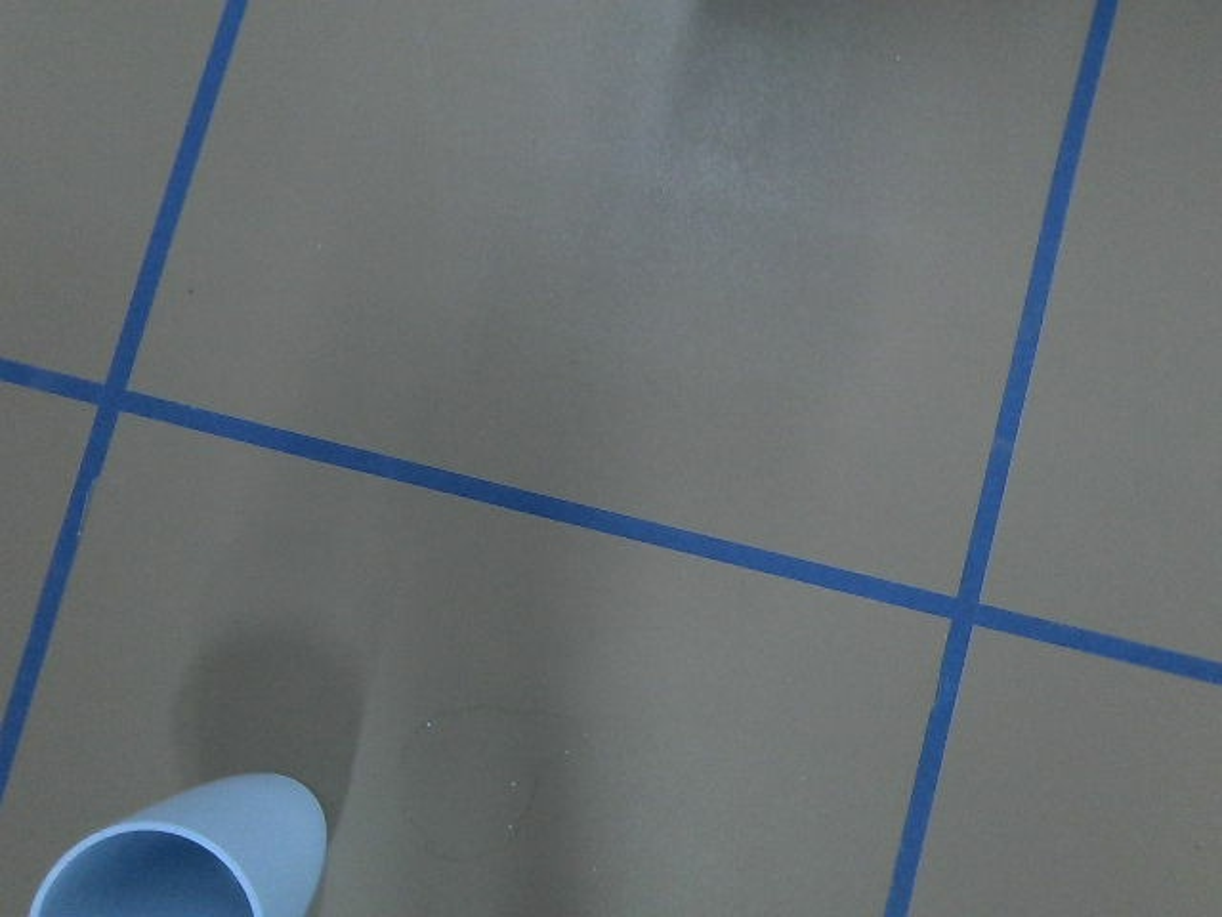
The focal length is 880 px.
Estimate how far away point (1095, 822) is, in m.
0.39
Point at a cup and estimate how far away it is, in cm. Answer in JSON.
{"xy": [235, 845], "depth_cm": 29.6}
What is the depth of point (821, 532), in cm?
39.7
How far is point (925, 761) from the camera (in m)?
0.39
